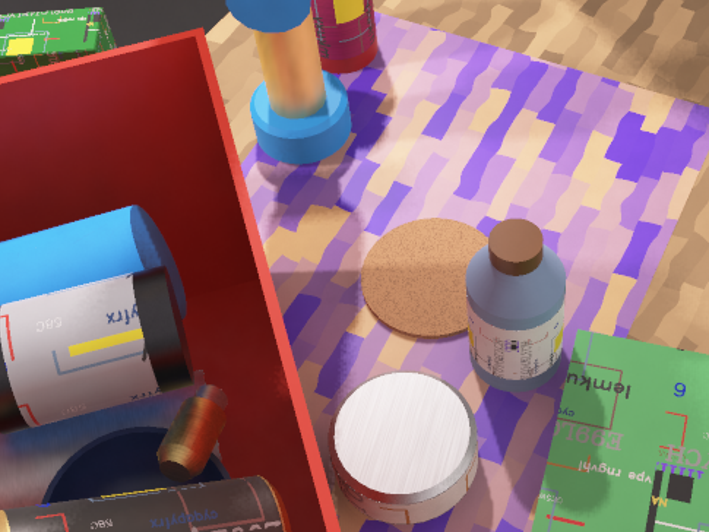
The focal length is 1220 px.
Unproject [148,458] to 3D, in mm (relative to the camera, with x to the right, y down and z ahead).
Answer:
(-105, 98, 632)

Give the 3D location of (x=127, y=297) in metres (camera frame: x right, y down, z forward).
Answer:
(-0.102, 0.014, 0.556)

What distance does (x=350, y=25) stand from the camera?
2.870 feet

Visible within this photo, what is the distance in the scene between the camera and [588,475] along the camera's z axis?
677 millimetres

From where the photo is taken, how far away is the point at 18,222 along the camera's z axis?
2.316 ft

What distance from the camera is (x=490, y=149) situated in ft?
2.801

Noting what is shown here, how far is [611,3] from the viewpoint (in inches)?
36.55

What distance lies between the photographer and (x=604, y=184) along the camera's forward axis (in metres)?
0.825

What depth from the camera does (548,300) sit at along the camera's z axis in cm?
67.4

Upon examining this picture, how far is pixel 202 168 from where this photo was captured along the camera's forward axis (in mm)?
709

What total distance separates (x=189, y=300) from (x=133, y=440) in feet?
0.616

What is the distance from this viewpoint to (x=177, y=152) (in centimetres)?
69.4

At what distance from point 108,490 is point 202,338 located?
170 millimetres

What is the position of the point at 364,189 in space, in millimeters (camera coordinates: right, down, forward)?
(7, -53, 844)
